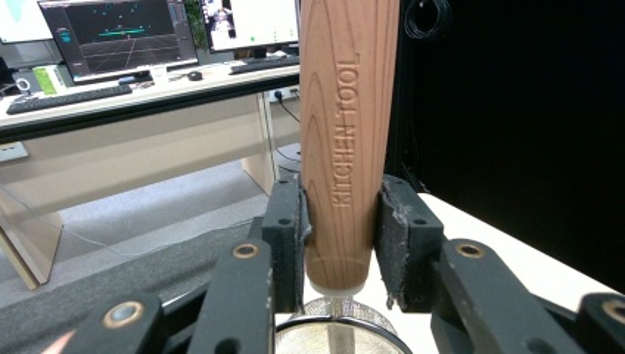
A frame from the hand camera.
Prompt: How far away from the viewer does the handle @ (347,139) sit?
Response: 0.091 metres

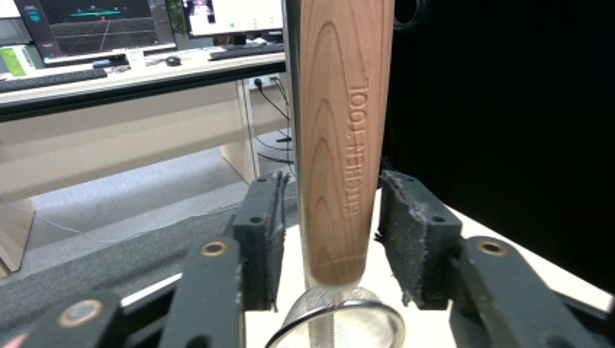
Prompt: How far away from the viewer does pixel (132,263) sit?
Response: 1.412 metres

